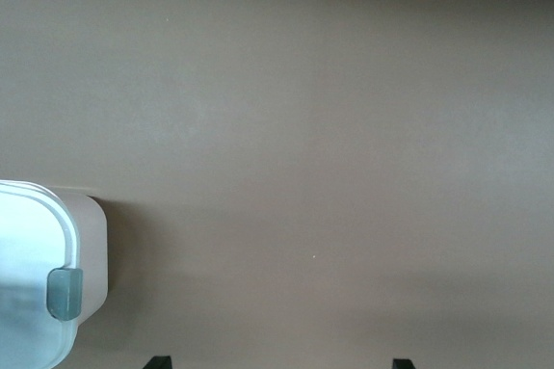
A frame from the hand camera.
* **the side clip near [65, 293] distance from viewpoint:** 45 centimetres.
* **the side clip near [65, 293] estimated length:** 7 centimetres.
